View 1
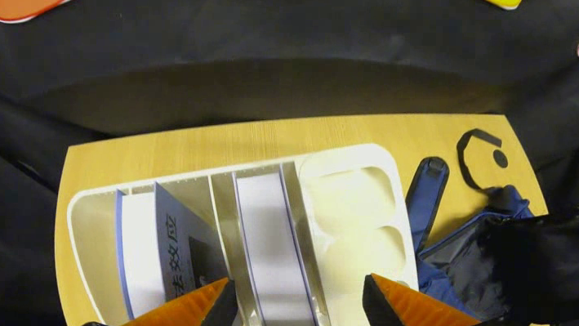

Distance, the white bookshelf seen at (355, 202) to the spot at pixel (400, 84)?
286 mm
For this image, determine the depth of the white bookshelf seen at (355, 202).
219 mm
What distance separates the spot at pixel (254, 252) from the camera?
141 mm
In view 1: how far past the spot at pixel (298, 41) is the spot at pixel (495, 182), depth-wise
89 mm
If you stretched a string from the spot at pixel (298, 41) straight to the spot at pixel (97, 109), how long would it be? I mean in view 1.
356 mm
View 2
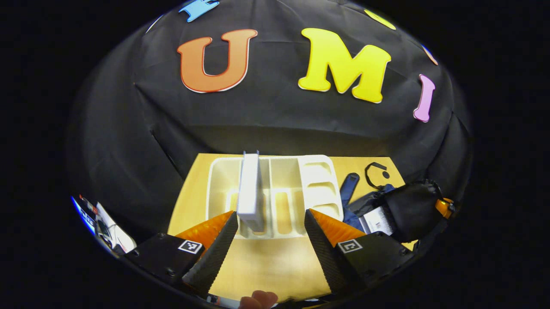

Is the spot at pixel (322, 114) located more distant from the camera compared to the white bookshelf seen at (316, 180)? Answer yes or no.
yes
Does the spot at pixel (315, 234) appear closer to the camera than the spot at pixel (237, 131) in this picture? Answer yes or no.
yes
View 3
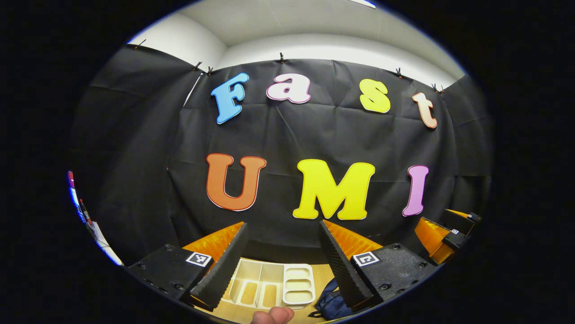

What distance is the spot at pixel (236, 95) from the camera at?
716 mm
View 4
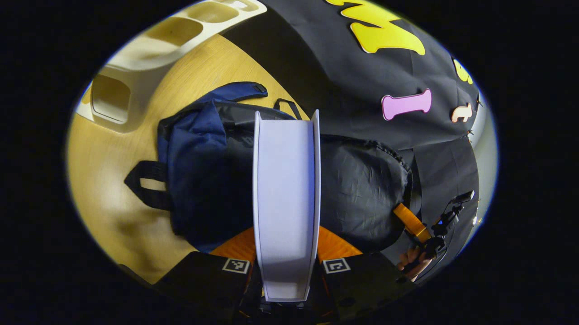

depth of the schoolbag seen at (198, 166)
150 mm
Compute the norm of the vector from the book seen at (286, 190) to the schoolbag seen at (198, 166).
123 mm
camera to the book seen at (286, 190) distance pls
92 mm
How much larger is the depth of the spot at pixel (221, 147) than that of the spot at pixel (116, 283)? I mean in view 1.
192 mm
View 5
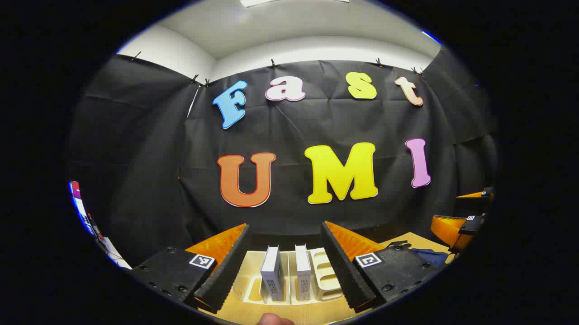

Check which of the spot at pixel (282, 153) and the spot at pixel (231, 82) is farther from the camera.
the spot at pixel (231, 82)
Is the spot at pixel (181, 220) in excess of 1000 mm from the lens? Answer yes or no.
no
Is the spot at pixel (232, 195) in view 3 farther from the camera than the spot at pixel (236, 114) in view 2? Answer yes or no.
yes
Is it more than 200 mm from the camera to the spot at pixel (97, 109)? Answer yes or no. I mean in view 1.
yes
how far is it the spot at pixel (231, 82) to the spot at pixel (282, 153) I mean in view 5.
743 mm
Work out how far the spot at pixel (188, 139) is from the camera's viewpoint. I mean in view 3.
696 mm
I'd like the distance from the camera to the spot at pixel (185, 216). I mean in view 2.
349 mm
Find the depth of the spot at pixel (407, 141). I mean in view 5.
572 mm
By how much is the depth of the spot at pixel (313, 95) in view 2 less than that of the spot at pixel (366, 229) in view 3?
124 mm
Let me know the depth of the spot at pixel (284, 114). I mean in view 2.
464 mm
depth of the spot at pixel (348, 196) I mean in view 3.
564 mm
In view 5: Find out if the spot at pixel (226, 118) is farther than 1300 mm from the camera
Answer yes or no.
no
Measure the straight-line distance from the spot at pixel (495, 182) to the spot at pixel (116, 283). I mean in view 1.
654 mm
